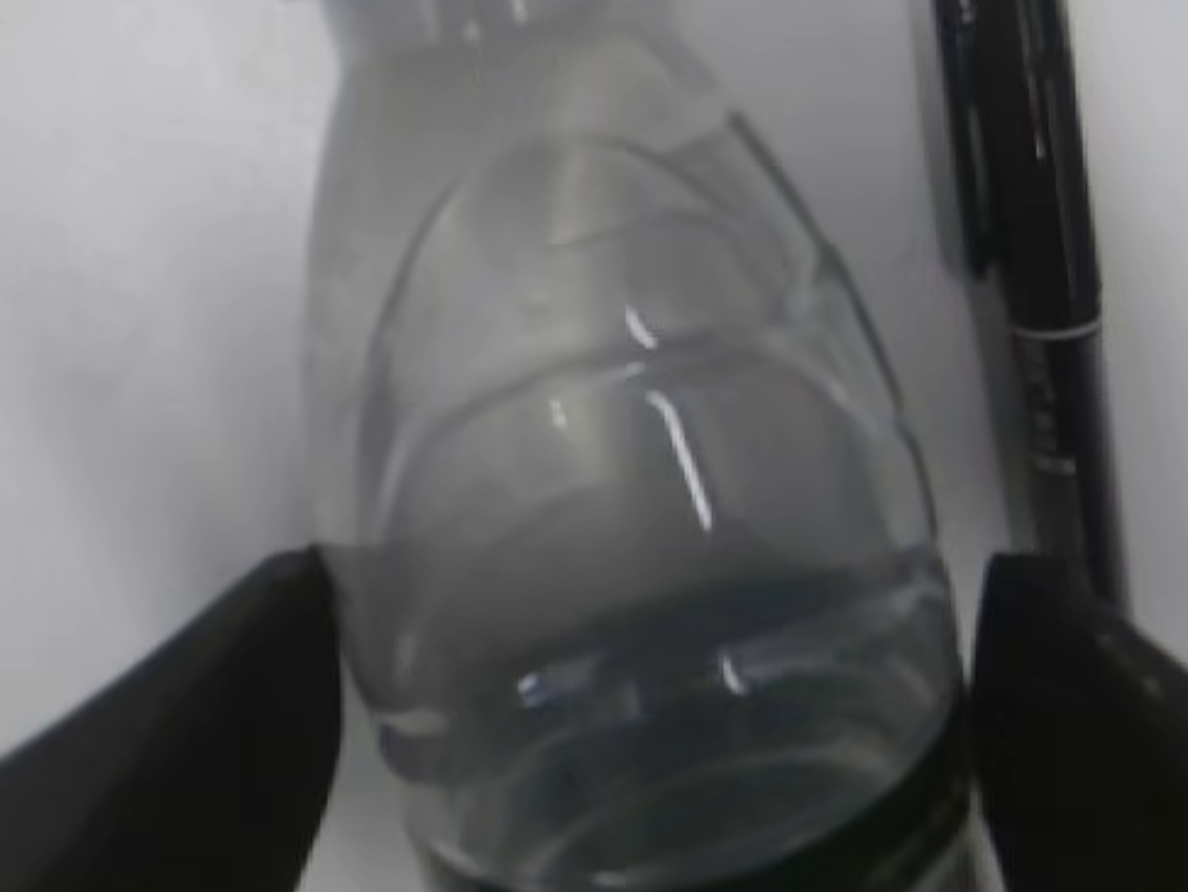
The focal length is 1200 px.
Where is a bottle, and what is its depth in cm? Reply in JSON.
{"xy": [627, 585], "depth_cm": 10.5}
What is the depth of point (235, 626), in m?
0.10
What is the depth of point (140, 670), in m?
0.09
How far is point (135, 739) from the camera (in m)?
0.08
